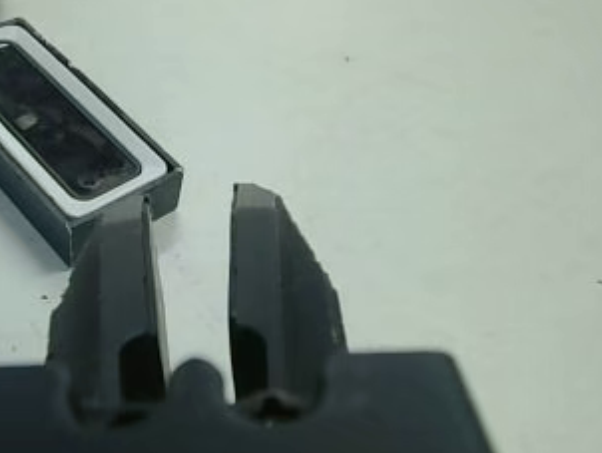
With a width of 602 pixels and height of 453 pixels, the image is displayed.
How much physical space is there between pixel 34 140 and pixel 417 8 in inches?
10.26

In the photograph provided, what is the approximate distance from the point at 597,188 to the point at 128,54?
0.23 m

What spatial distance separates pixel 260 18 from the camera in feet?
1.05

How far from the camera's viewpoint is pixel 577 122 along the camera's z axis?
1.103ft

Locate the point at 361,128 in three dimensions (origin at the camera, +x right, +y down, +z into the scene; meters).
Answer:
(0.028, -0.046, 0.283)

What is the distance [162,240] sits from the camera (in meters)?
0.21

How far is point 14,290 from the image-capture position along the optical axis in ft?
0.59

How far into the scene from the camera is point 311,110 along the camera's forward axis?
0.928 feet

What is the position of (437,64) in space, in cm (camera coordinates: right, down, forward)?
(7.3, -8.8, 33.8)

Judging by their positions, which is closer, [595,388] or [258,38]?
[595,388]

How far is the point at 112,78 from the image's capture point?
0.849 ft

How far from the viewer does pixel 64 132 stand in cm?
20.0

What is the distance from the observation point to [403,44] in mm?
343

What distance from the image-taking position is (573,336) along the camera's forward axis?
238mm

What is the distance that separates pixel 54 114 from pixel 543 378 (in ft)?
0.64

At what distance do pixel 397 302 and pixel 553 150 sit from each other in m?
0.14

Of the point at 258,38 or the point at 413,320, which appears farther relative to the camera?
the point at 258,38

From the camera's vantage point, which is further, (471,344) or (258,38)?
(258,38)

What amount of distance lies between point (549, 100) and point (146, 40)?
21.7cm

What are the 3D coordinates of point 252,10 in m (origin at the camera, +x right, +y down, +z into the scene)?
(-0.027, -0.119, 0.325)
